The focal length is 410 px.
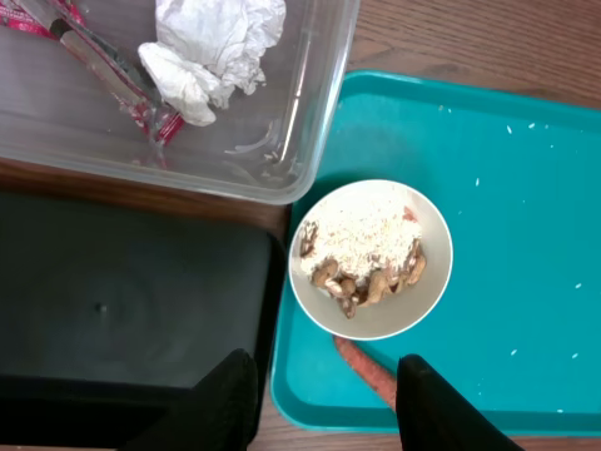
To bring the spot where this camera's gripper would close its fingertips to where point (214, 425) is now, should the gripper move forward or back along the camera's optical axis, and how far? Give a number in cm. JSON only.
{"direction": "back", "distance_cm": 2.9}

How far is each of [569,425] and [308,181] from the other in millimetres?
386

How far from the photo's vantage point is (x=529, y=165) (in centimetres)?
32.9

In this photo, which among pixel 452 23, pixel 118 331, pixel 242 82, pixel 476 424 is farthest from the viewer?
pixel 118 331

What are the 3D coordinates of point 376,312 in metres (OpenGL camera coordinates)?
(0.060, -0.069, -0.319)

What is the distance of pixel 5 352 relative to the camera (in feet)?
1.074

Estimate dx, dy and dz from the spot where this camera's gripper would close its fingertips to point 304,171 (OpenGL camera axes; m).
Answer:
(-0.003, 0.063, -0.125)

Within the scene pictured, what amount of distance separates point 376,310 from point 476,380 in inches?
5.57

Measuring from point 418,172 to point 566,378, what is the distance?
26.3 cm

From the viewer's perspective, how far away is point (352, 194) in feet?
1.014

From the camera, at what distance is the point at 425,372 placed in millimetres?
79

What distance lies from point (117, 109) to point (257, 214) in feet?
0.404

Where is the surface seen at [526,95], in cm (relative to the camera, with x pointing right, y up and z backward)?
(18.4, 10.6, -31.8)

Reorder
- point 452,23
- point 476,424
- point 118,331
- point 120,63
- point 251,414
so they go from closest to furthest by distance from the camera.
1. point 476,424
2. point 251,414
3. point 120,63
4. point 452,23
5. point 118,331

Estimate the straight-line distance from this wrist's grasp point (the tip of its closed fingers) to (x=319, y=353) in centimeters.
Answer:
26.8

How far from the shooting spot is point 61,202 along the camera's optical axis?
30.5 cm

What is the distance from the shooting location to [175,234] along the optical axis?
317mm

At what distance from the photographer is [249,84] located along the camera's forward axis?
0.280m

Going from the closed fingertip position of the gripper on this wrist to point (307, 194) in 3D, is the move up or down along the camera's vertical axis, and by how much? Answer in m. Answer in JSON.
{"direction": "up", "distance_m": 0.058}

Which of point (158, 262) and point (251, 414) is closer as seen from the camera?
point (251, 414)

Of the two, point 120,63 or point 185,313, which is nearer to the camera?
point 120,63

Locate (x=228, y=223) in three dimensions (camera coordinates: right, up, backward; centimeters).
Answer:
(-5.5, 0.1, -31.8)

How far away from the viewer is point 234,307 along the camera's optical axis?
13.12 inches

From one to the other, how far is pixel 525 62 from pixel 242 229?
262 mm

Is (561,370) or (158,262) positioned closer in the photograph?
(158,262)

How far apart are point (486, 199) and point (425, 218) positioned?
70mm

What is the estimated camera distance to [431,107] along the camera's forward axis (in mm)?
312
